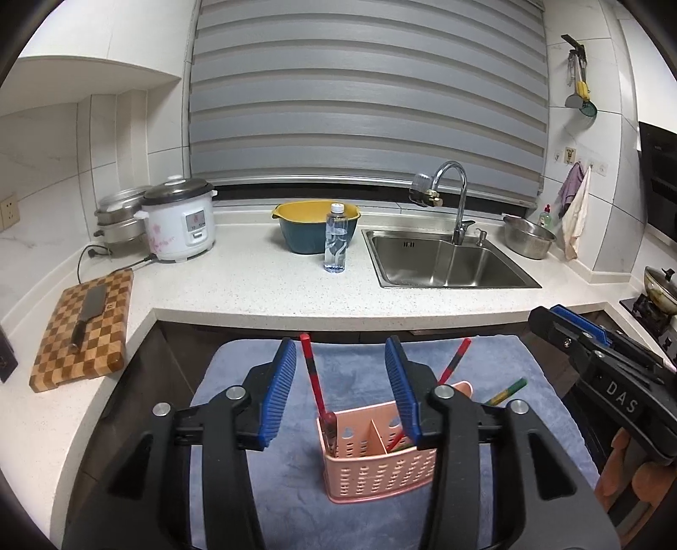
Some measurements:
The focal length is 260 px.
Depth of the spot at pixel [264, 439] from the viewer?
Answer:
It's about 71 millimeters away.
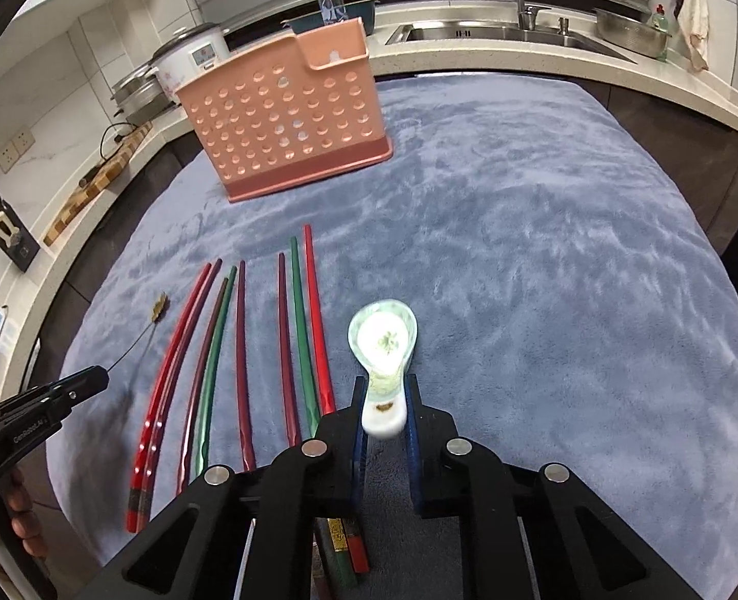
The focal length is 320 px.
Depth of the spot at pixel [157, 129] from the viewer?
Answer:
It's about 637 millimeters away.
